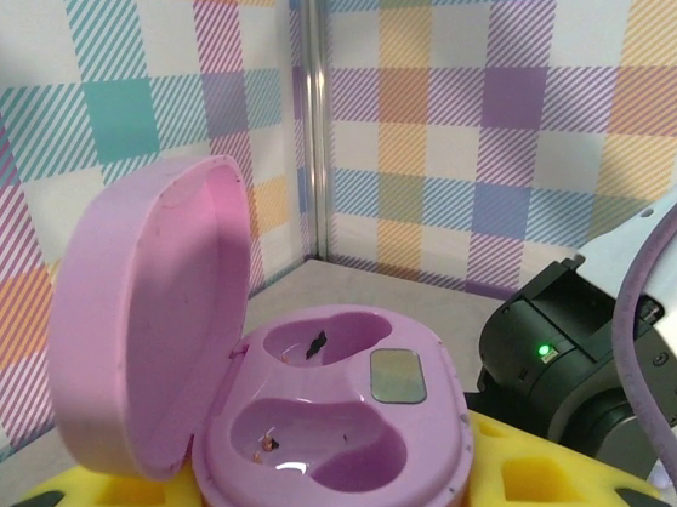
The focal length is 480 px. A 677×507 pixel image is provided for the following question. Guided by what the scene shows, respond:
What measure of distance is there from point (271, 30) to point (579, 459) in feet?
2.616

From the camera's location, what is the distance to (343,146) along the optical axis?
2.904 feet

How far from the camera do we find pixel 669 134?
0.637m

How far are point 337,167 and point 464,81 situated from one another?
276 mm

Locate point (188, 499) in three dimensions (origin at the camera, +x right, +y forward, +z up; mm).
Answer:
(-19, 59, -31)

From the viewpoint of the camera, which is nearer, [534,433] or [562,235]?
[534,433]

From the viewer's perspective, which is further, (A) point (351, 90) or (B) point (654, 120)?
(A) point (351, 90)

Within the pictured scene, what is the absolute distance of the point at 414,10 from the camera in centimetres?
74.2

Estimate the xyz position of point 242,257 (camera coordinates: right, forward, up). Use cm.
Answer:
(-2.0, 9.8, -0.1)

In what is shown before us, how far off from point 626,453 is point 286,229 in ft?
2.411

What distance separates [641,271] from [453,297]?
566 millimetres

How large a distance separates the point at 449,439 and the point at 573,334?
0.555 feet

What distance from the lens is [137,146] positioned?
57.3cm

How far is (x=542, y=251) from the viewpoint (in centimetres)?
77.2

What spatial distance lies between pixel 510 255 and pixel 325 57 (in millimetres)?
466

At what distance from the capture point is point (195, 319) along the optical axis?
89 millimetres

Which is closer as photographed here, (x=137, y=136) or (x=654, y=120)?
(x=137, y=136)

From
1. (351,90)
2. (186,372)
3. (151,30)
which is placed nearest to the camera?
(186,372)

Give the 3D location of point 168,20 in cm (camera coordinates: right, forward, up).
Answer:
(-20.9, 58.2, 28.7)

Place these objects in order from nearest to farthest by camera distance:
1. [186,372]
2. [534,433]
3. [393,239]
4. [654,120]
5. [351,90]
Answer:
[186,372] → [534,433] → [654,120] → [351,90] → [393,239]

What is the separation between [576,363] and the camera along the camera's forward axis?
198mm

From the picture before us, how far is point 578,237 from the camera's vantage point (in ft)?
2.416

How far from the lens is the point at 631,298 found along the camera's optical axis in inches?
7.63
